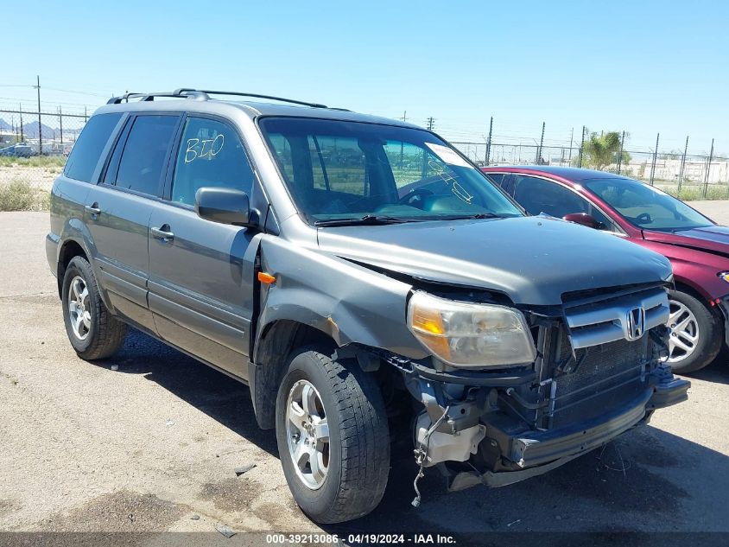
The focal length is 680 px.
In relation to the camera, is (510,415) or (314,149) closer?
(510,415)

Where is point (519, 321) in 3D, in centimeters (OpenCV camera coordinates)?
(62, 19, 271)

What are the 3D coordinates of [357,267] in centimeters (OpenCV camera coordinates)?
(-3, -3, 304)

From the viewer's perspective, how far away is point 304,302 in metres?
3.17

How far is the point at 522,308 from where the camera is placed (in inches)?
108

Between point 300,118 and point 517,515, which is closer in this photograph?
point 517,515

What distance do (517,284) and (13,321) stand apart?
5656 mm

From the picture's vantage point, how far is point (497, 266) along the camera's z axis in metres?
2.83

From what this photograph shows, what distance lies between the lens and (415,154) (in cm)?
445

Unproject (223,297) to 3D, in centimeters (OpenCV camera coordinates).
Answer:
(-79, 13, 376)

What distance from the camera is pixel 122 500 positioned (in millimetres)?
3429

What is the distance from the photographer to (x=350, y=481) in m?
2.92

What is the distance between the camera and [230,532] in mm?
3166

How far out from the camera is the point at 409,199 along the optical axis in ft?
13.2

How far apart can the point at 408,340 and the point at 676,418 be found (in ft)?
9.82

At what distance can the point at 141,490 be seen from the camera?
3.54 meters

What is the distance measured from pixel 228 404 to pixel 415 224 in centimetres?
210

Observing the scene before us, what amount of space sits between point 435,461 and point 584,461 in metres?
1.72

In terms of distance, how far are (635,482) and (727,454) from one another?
0.86 metres

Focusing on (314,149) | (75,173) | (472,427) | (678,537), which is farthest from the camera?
(75,173)

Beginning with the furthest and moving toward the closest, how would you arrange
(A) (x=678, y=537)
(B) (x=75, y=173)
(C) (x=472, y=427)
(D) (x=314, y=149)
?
(B) (x=75, y=173) → (D) (x=314, y=149) → (A) (x=678, y=537) → (C) (x=472, y=427)

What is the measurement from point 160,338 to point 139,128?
1536 millimetres

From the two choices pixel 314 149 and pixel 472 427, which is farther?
pixel 314 149
